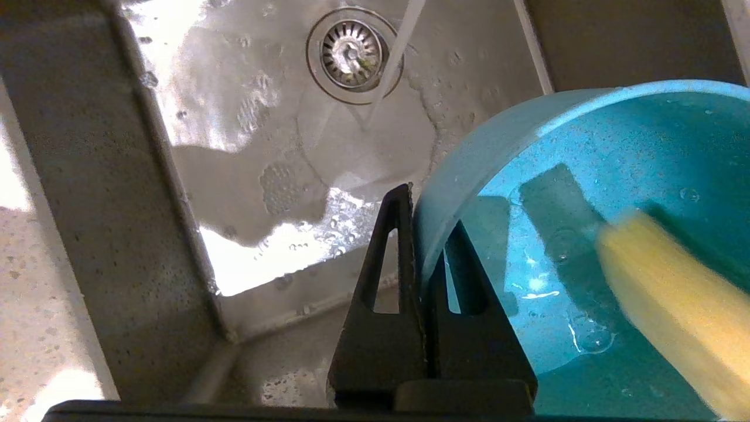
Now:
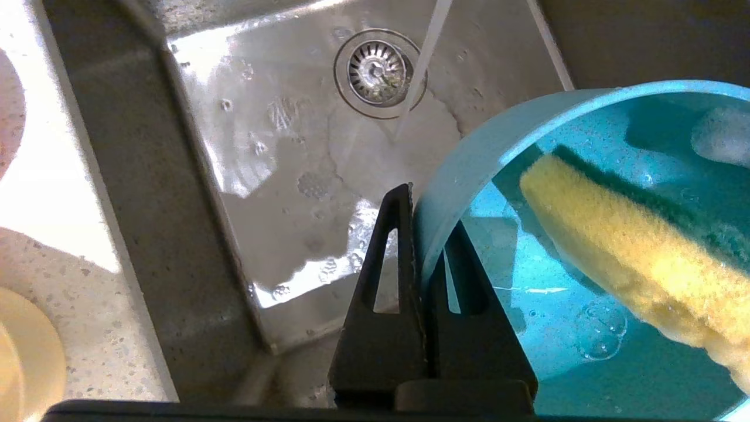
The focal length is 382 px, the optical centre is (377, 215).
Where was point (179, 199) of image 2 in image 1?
[132, 184]
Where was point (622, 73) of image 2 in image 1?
[597, 73]
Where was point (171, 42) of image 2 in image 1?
[126, 6]
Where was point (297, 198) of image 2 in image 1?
[262, 184]
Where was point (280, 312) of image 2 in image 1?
[244, 300]
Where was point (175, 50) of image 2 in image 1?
[131, 15]
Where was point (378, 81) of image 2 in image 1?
[353, 63]
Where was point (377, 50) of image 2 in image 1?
[353, 31]
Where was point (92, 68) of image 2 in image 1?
[23, 39]
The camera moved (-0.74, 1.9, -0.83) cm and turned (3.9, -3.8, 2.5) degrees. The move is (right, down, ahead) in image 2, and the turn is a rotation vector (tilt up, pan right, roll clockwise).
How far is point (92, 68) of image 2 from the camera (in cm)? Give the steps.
Match in image 1: (23, 39)
Lens distortion: small
Corrected for the turn = (23, 39) rotated by (-3.9, 3.8, -2.5) degrees = (70, 92)
Shift in y = 92 - 68 = 24 px
Pixels from centre = 92 - 215 = -123 px
Depth = (focal length × move down - pixels from centre × move ahead) / shift = (382 × 1.9 - (-123) × (-0.83)) / 24 = (725.8 - 102.09) / 24 = 623.71 / 24 = 26.0 cm
